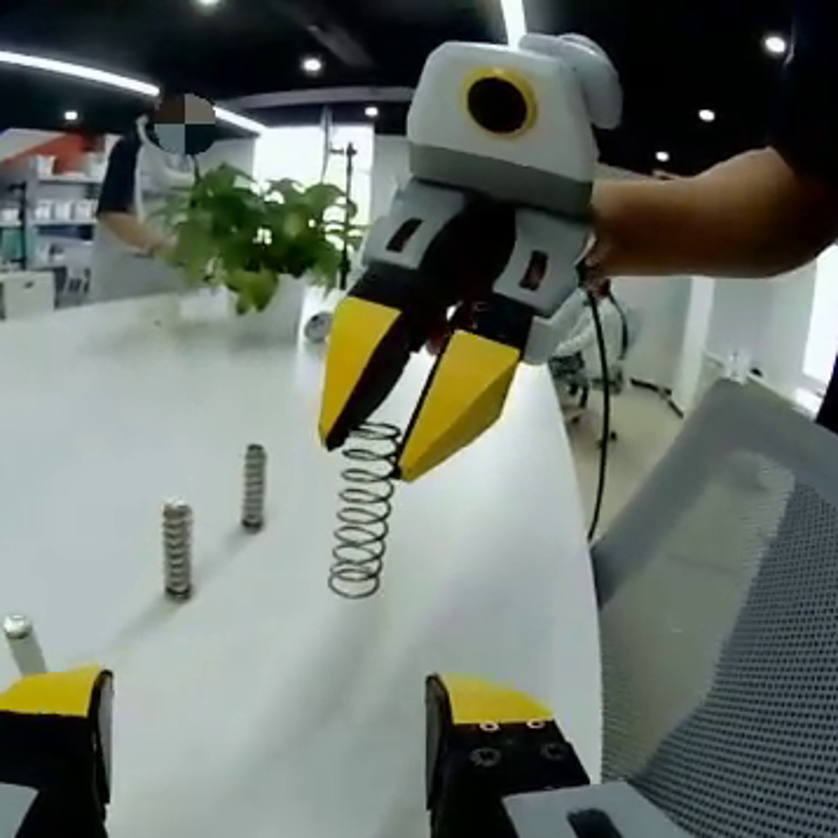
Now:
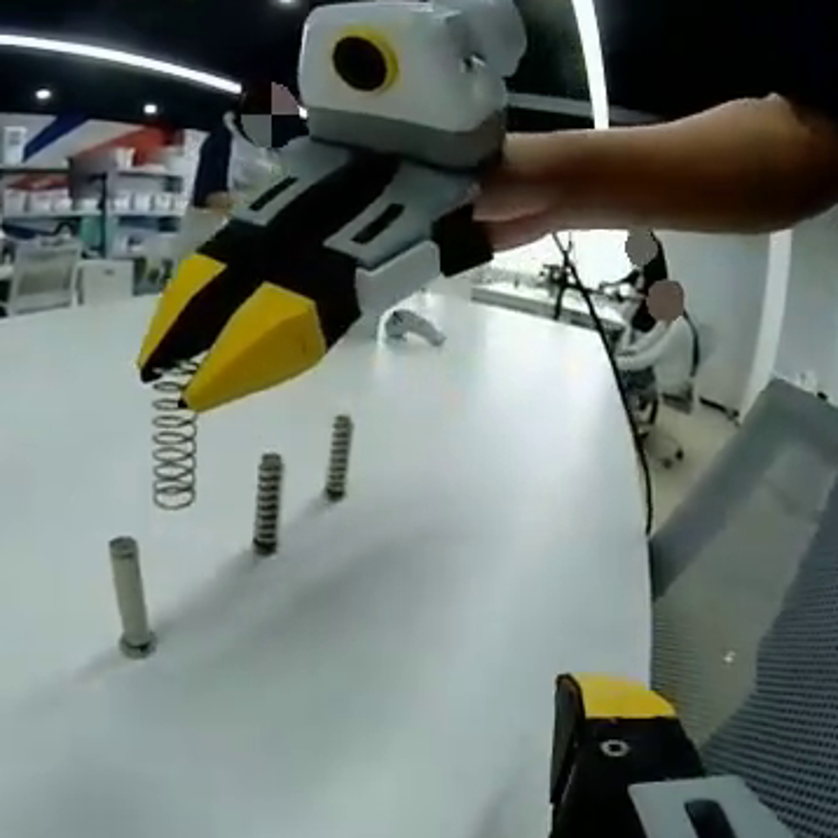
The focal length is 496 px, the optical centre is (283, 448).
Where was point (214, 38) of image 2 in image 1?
[135, 42]
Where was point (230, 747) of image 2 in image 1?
[155, 825]
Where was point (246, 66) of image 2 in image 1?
[164, 70]
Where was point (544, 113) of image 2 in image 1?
hidden
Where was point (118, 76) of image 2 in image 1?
[39, 82]
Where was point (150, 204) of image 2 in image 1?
[71, 213]
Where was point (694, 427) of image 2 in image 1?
[625, 408]
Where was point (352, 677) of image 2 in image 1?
[278, 739]
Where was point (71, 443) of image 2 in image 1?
out of view
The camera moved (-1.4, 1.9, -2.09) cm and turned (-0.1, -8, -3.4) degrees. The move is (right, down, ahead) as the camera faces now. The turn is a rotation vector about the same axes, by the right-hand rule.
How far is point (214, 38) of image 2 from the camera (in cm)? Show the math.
Match in image 1: (135, 42)
Lens distortion: too large to triangulate
Depth: about 329.1 cm
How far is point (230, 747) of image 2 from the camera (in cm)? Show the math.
Match in image 1: (155, 825)
Lens distortion: too large to triangulate
Depth: about 16.0 cm
